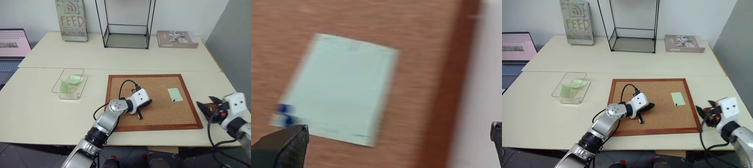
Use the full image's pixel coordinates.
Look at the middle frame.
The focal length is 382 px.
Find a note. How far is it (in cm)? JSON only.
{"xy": [342, 88], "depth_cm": 21.1}
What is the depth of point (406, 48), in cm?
23.7
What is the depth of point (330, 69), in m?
0.220
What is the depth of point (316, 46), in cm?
23.2
